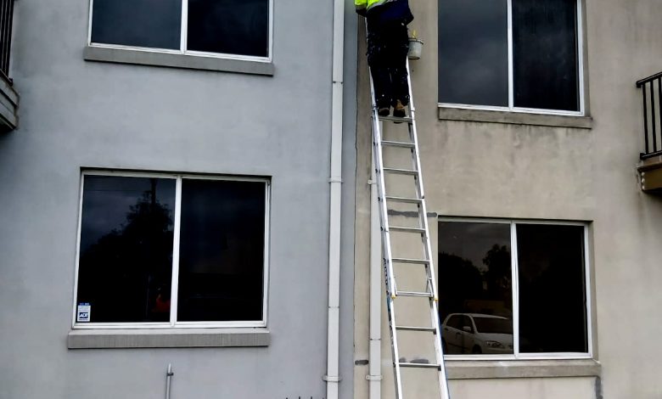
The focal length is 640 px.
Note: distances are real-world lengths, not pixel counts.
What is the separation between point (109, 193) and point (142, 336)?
4.96 ft

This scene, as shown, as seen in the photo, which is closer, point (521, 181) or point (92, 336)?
point (92, 336)

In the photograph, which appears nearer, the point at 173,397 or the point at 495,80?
the point at 173,397

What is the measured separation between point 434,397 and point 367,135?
9.68 ft

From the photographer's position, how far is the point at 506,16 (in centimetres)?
802

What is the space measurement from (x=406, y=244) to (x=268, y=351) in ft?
6.17

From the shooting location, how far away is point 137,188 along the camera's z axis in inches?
263

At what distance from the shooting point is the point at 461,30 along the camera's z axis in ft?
25.8

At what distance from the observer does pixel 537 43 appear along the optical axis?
8.05 metres

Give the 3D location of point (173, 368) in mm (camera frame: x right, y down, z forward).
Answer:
(-1574, 1692, 6402)

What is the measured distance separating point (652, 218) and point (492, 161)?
2.14m

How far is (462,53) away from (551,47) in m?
1.19

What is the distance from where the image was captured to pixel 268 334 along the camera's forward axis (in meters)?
6.59

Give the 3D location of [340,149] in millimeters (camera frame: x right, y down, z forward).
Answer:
(106, -538, 6938)

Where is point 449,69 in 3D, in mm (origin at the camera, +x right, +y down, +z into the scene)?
(1440, -1584, 7789)

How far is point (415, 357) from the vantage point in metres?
6.94

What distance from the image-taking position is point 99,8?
271 inches

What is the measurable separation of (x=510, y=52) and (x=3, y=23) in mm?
5694

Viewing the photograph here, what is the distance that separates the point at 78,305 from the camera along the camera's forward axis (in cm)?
641

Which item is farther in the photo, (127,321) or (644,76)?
(644,76)

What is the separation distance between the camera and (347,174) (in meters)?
6.99
